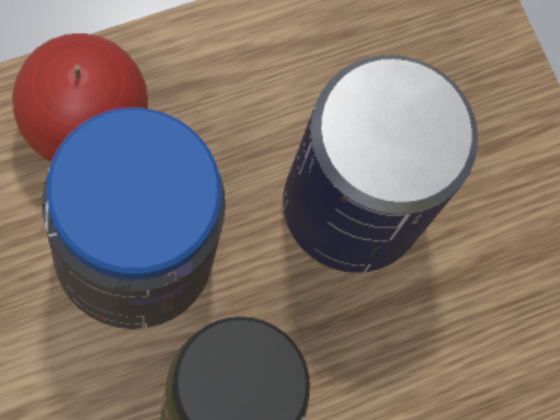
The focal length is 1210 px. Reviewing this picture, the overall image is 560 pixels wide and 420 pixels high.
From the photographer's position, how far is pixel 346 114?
0.53 meters

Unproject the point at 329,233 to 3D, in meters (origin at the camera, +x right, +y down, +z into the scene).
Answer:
(0.023, 0.011, 0.575)

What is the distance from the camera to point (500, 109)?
663 mm

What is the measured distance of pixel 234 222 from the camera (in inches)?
24.63

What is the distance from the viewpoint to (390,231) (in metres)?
0.55

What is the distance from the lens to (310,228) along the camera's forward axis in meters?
0.59

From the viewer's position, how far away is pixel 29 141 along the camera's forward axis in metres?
0.59

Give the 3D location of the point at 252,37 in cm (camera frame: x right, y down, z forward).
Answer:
(-1.5, -9.3, 65.8)

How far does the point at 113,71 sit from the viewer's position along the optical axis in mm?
580

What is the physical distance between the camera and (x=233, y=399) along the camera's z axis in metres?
0.48

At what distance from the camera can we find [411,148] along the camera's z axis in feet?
1.74
